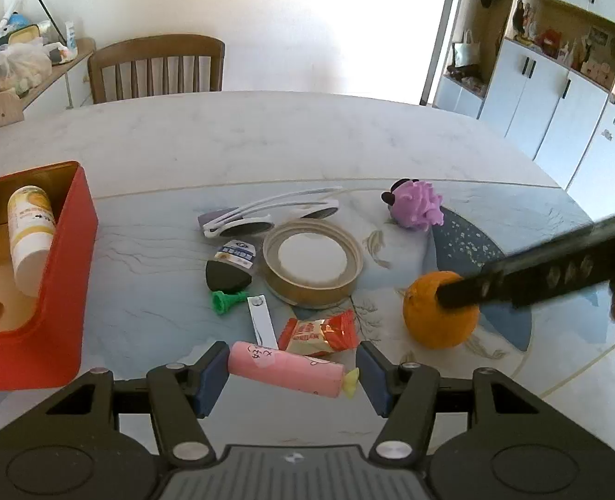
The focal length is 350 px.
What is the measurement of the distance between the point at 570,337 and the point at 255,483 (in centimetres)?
34.0

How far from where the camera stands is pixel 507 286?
13.8 centimetres

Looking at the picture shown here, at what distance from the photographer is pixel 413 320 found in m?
0.23

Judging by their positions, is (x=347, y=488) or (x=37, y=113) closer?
(x=347, y=488)

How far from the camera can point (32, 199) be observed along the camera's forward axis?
0.723ft

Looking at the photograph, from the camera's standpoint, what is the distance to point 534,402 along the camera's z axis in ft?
0.22

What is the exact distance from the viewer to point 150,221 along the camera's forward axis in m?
0.29

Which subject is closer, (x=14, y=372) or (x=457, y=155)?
(x=14, y=372)

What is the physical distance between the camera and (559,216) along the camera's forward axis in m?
0.43

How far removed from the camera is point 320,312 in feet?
0.81

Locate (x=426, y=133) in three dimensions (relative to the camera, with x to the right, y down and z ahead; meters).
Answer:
(0.201, -0.197, 0.536)

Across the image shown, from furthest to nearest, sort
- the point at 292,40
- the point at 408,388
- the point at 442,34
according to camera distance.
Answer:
the point at 442,34
the point at 292,40
the point at 408,388

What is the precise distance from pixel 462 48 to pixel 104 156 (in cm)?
311.8

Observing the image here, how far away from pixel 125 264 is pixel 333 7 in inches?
46.42

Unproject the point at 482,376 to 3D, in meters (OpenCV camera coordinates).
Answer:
(0.051, 0.036, 0.086)

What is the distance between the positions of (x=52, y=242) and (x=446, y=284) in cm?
24.9

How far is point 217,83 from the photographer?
1.00m

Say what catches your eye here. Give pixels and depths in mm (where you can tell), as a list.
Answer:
- open red tin box [15, 277]
- red snack packet [320, 333]: 207 mm
- white strip [262, 321]: 223 mm
- chair [157, 47]: 892 mm
- purple spiky toy [417, 203]: 307 mm
- tape roll [313, 263]: 256 mm
